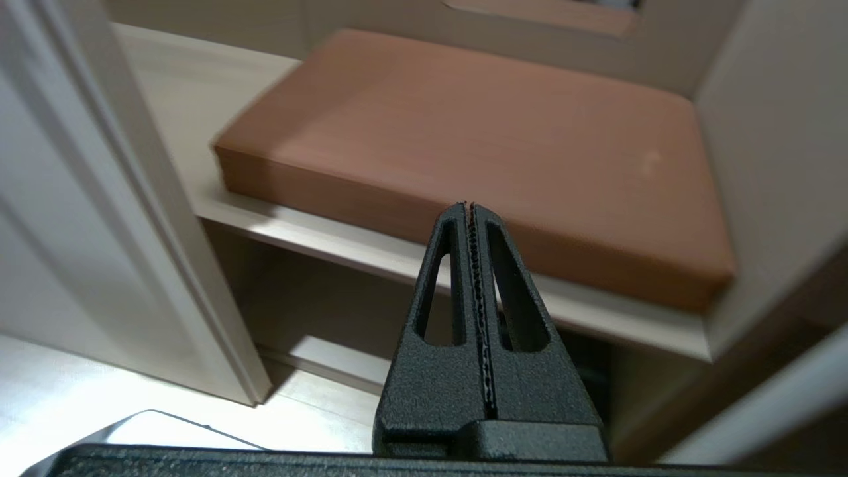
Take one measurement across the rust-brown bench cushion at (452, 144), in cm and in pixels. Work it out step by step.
Actual size ≈ 64.3 cm
Endpoints: (262, 95), (721, 213)
Size in pixels = √((721 - 262)² + (213 - 95)²) = 474 px
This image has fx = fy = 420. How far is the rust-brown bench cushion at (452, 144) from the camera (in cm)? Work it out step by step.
Depth = focal length × actual size / size in pixels = 420 × 64.3 / 474 = 57.0 cm
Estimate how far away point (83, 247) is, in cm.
54.6
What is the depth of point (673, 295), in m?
0.505
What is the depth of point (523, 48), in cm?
76.7
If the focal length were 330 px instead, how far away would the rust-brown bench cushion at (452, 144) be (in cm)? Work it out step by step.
Depth = focal length × actual size / size in pixels = 330 × 64.3 / 474 = 44.8 cm
